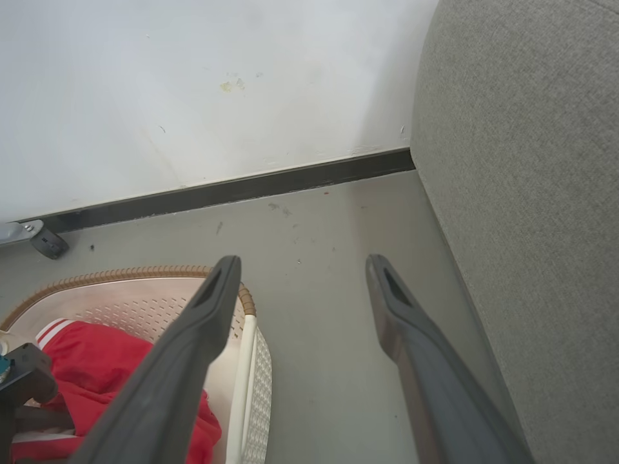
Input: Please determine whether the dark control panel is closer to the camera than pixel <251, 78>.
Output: Dark control panel not found.
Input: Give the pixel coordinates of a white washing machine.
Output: Not in frame.
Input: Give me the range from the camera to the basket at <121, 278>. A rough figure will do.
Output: 13 inches.
